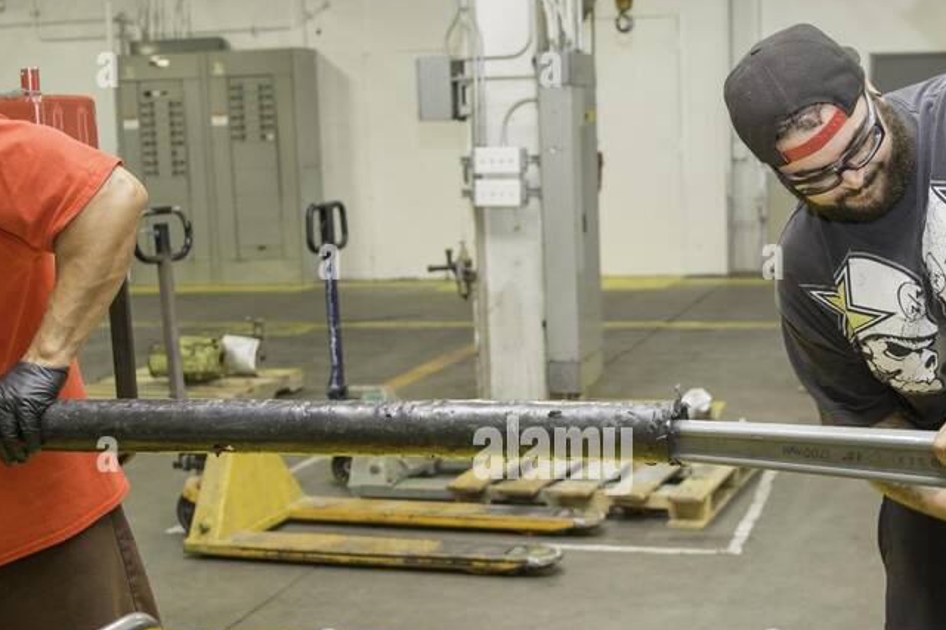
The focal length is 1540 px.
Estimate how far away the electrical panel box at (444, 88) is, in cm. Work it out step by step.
Endpoints: (440, 55), (440, 122)
Physical span ≈ 33.3 cm
Apparent span = 122 - 55 = 67 px
Depth = focal length · physical span / apparent span = 1540 · 33.3 / 67 = 765.4 cm
